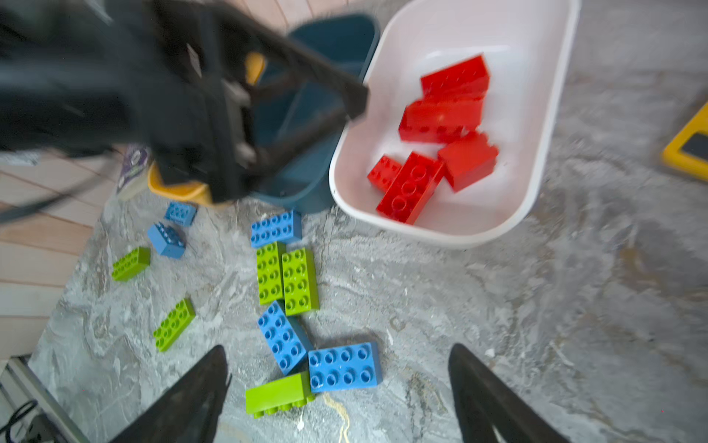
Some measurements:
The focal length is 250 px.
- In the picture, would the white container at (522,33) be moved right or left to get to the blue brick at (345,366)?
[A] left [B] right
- A
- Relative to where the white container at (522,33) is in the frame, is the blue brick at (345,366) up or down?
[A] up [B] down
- B
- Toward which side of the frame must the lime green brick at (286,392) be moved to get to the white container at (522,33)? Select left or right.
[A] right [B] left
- A
